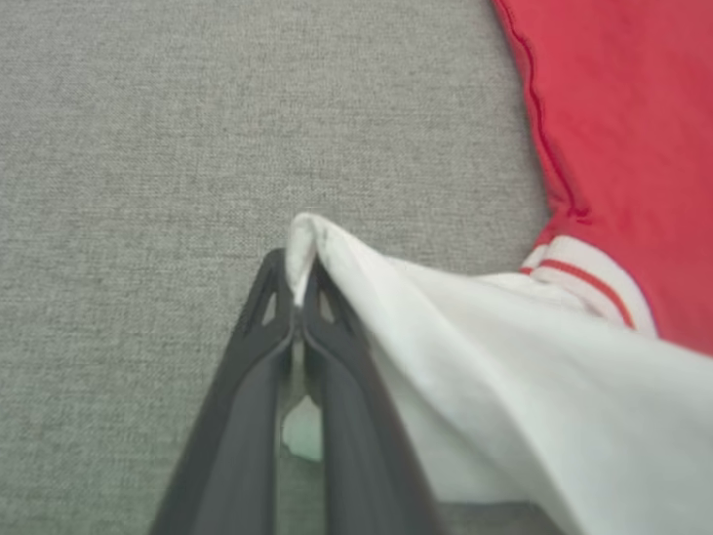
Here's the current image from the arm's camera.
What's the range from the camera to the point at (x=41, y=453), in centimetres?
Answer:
approximately 10.1 cm
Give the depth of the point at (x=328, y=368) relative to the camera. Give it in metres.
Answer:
approximately 0.075 m
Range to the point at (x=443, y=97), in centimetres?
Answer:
approximately 16.6 cm
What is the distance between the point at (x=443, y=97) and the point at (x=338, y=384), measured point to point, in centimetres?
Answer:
approximately 12.4 cm
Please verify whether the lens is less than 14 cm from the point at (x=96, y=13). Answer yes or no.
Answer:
no
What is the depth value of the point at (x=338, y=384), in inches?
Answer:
approximately 2.9 in
